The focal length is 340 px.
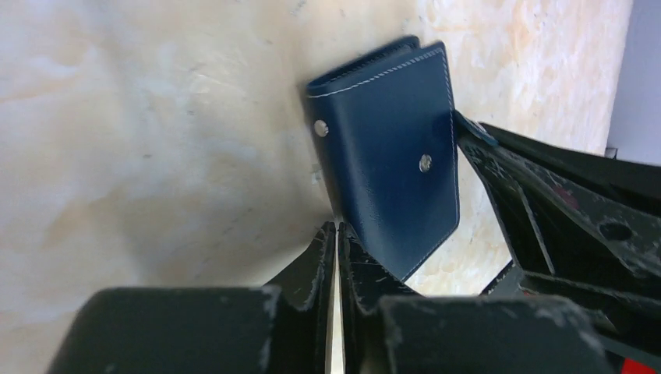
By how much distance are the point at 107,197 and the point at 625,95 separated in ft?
2.448

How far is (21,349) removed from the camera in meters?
0.087

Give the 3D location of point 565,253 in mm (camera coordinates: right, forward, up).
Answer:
(107, 156, -31)

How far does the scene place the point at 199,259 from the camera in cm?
11.5

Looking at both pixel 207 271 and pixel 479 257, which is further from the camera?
pixel 479 257

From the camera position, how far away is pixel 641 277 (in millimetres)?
121

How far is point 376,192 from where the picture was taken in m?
0.147

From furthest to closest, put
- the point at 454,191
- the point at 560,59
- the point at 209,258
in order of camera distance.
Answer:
1. the point at 560,59
2. the point at 454,191
3. the point at 209,258

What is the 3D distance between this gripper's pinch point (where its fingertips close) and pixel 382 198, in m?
0.025

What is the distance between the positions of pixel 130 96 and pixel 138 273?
0.173 ft

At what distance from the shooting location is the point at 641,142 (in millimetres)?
578

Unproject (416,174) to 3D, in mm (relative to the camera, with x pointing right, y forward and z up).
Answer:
(39, 162, 6)

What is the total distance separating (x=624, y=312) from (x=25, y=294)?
20.0 cm

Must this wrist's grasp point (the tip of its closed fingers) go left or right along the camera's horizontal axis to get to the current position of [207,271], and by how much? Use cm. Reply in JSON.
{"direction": "left", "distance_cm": 4.5}

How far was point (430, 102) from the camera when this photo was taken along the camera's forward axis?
0.513 feet

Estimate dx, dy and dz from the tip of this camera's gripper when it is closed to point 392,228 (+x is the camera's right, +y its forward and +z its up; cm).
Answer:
(2.7, 1.1, 0.0)

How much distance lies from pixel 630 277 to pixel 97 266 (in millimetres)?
183

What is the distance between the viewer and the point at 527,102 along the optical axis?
11.21 inches

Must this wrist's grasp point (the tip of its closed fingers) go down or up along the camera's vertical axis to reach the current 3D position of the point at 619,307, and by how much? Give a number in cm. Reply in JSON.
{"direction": "down", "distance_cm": 2.8}

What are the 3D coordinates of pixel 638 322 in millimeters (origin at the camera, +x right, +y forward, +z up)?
(119, 131, -53)

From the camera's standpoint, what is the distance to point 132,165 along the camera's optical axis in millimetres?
96

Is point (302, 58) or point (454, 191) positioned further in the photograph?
point (454, 191)

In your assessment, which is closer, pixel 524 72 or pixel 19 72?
pixel 19 72

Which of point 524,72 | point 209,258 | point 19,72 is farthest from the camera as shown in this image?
point 524,72

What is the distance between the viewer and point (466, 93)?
21.3cm

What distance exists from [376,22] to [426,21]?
0.039 meters

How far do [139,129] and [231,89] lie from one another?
0.031 m
